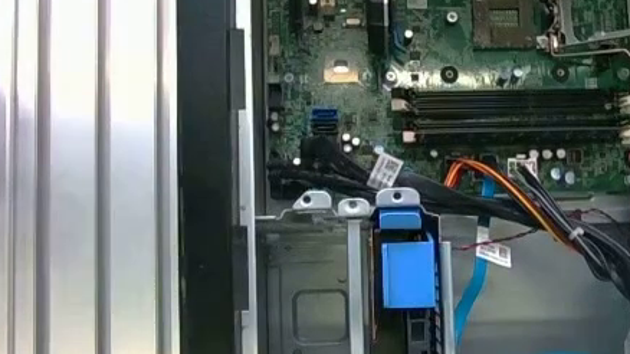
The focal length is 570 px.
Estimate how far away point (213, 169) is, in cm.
21.0
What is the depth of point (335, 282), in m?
0.38
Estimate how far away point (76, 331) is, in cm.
37.4
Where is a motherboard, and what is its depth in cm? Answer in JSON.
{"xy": [450, 9], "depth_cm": 38.1}
